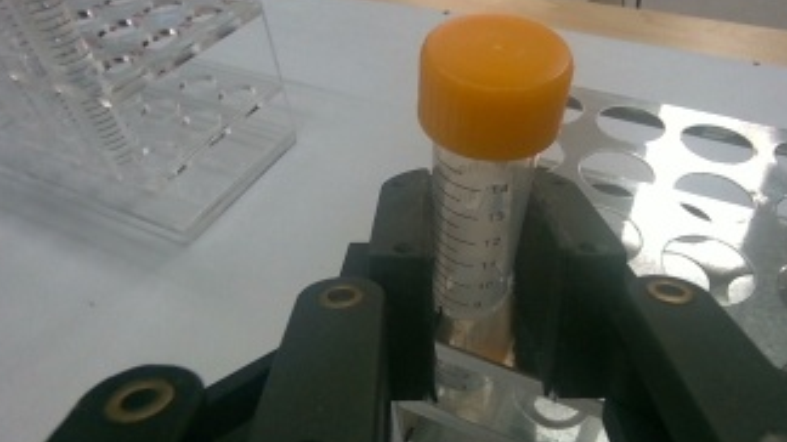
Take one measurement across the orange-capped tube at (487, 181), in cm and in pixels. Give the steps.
True size: about 5.0 cm
Edge pixels: (479, 315), (499, 15)
Apparent size = sqrt((499 - 479)^2 + (315 - 15)^2) = 301 px
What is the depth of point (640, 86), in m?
0.297
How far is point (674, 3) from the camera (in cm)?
133.6
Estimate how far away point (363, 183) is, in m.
0.245
